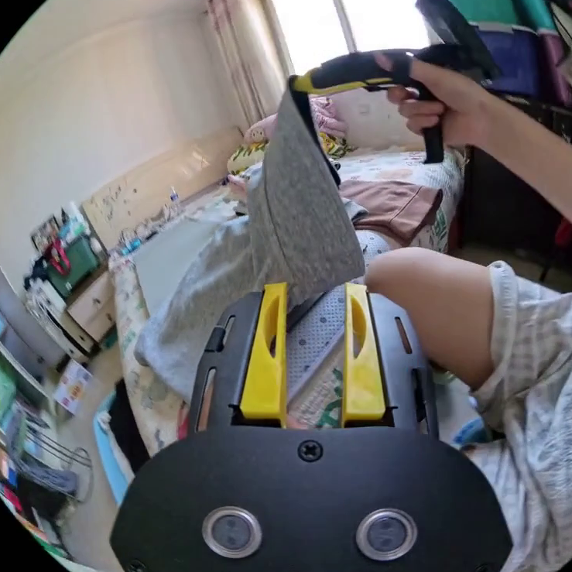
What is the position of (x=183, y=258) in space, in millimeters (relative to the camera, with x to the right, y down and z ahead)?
(-457, -116, 907)

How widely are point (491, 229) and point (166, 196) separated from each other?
288.3 cm

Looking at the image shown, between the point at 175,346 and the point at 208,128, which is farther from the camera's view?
the point at 208,128

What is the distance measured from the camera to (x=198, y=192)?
2.380 meters

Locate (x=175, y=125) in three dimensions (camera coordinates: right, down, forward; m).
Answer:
(-1.369, -1.835, 1.967)

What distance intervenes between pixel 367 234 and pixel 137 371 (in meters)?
0.707

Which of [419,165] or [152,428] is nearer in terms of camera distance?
[152,428]

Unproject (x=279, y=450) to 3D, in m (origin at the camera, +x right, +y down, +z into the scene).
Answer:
(-0.003, 0.042, 0.047)

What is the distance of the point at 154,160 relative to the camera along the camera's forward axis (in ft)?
6.441

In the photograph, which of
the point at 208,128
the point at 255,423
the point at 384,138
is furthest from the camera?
the point at 208,128

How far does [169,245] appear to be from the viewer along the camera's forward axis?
120.8 cm

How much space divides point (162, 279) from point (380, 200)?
87.9 centimetres

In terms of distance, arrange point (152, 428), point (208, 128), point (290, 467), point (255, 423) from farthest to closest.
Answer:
point (208, 128) > point (152, 428) > point (255, 423) > point (290, 467)

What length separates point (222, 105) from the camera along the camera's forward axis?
2214 mm

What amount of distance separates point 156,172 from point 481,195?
2.877 meters

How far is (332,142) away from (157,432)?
6.802 feet

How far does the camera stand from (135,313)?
754mm

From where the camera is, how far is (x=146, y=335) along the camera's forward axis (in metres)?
0.468

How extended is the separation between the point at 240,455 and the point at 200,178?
9.409ft

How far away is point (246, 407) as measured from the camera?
0.211ft

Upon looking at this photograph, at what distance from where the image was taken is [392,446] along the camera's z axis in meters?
0.043

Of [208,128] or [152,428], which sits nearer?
[152,428]

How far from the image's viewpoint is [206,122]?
218.4 centimetres
